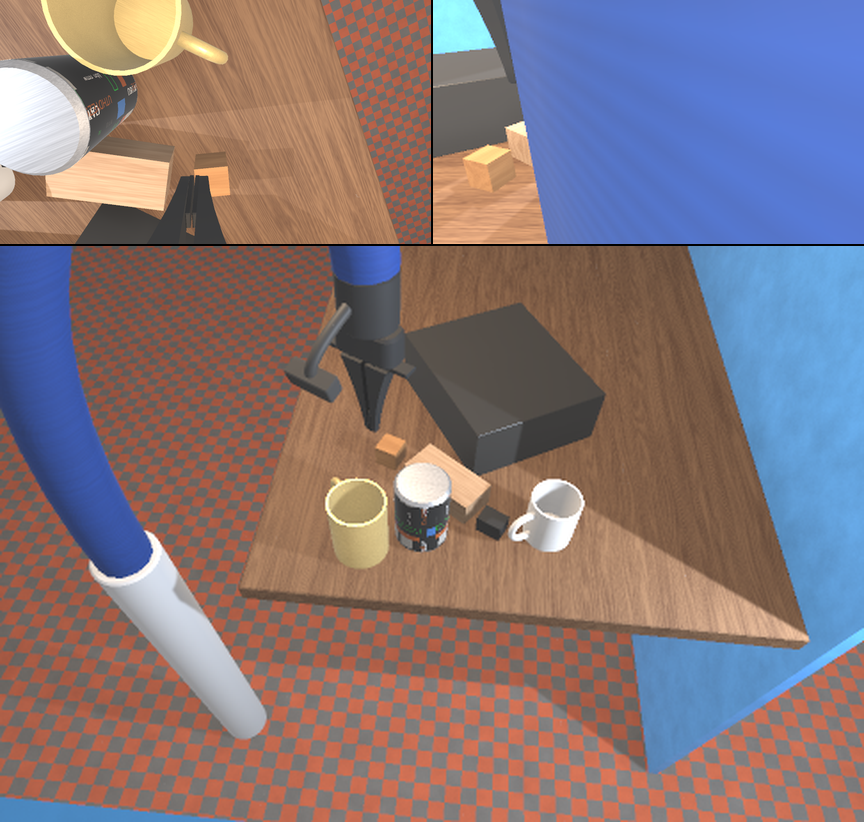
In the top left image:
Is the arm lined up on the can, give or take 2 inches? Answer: No
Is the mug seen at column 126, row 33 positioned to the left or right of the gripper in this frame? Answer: Left
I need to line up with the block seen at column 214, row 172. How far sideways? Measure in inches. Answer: Right 0.5 inches
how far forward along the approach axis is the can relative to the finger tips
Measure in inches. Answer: 0.4 inches
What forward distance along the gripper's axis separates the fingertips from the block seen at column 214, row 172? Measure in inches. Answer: 3.3 inches
